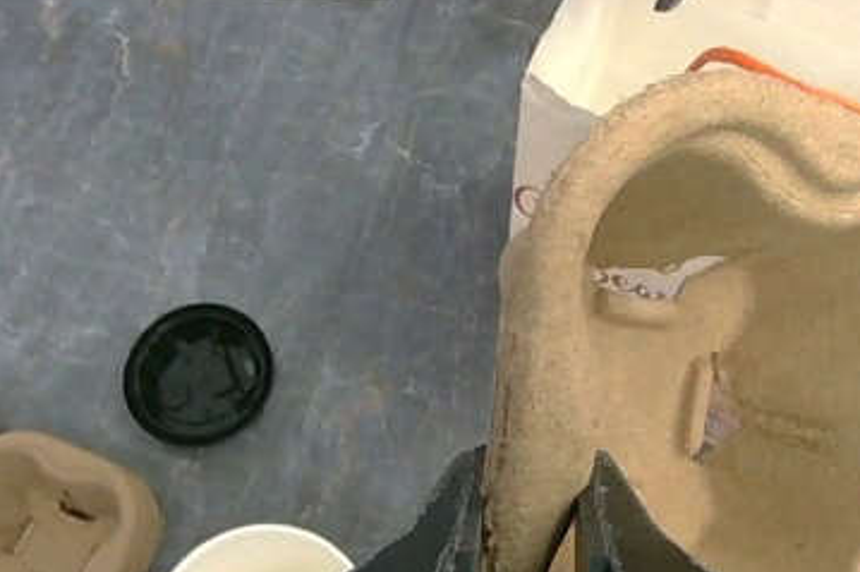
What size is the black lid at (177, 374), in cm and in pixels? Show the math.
Actual size ≈ 8.9 cm
Edges: (125, 374), (274, 374)
Apparent size = 274 − 125 = 149 px
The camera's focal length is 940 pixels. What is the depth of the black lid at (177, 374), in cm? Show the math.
Distance from the camera = focal length × actual size ÷ apparent size = 940 × 8.9 ÷ 149 = 56.1 cm
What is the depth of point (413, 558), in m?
0.10
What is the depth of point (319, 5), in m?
0.69
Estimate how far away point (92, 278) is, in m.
0.60
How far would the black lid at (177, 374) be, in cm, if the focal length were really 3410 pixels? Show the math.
Distance from the camera = focal length × actual size ÷ apparent size = 3410 × 8.9 ÷ 149 = 203.7 cm
